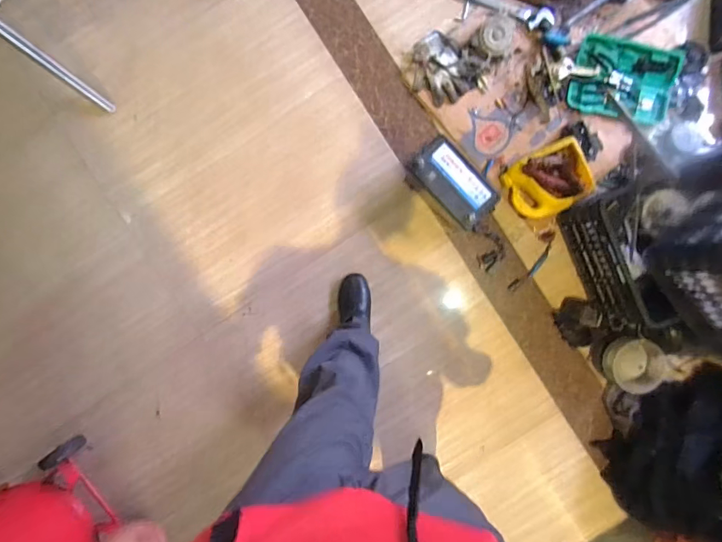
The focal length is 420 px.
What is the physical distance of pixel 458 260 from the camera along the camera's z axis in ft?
4.28

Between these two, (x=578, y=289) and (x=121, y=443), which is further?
(x=121, y=443)

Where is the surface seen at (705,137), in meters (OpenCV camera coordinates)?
(1.008, -0.388, 1.168)

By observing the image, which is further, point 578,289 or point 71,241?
point 71,241

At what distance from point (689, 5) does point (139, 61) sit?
1647mm

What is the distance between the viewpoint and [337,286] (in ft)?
4.35

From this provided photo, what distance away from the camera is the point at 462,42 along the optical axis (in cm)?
124.2

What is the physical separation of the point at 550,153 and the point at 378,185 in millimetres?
507

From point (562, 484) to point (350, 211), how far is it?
3.724 feet

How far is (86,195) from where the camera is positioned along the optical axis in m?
1.42

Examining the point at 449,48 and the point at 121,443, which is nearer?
the point at 449,48

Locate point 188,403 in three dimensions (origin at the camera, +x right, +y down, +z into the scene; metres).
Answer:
(-0.548, 0.426, 1.407)

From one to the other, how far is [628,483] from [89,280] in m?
1.88

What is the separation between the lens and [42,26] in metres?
1.38

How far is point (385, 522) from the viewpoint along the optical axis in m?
0.44

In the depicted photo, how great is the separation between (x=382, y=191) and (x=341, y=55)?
435 millimetres

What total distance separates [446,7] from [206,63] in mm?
760

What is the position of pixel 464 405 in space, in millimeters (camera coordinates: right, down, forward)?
(334, 431, 1329)

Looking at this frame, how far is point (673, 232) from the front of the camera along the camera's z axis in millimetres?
971

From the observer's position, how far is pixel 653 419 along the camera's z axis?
1.23 m

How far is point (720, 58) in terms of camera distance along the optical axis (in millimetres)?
1159
